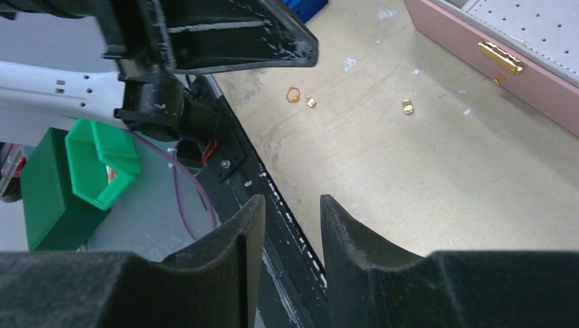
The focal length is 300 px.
If we only count the gripper's forward direction, how far is the pink box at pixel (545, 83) from the fingertips? Roughly is fine.
Answer: 10 centimeters
how far left or right do the fingers have to go to be in line with the pink box
Roughly is fine.
Answer: right by 18 centimeters
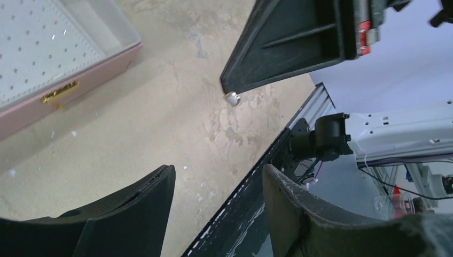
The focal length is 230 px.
If we only count the gripper's forward direction, how far is the gold clasp from the fingertips? Roughly is fine.
Answer: 10 centimeters
how far left or right do the fingers have to go to be in line with the gold clasp
Roughly is fine.
Answer: left by 17 centimeters
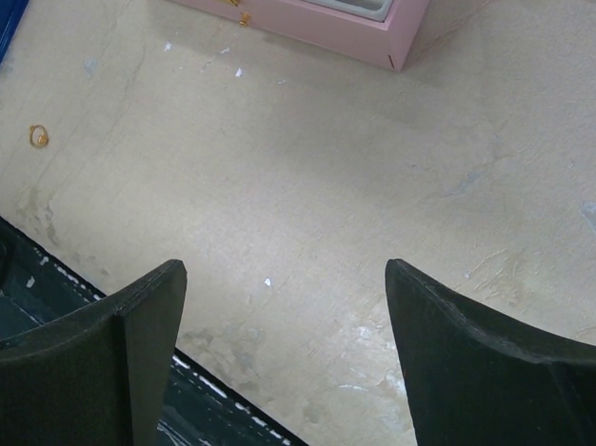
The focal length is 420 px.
If we only count the gripper's forward direction, how far is the pink jewelry box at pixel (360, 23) from the fingertips? Roughly is fine.
Answer: 13 centimeters
how far left or right do the fingers have to go to be in line with the pink jewelry box
Roughly is fine.
Answer: right by 4 centimeters
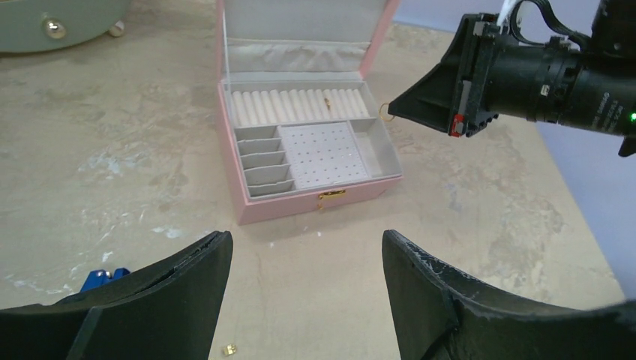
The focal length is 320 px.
If we only count the gripper's forward direction, how far is the pink box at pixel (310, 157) from the fingertips? Roughly is fine.
Answer: 23 centimeters
